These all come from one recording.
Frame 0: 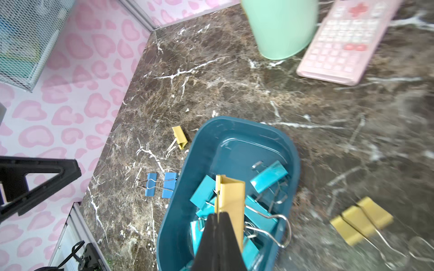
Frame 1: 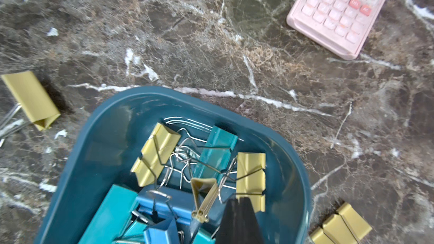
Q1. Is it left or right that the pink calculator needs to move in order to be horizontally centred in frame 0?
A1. left

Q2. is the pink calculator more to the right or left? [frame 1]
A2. right

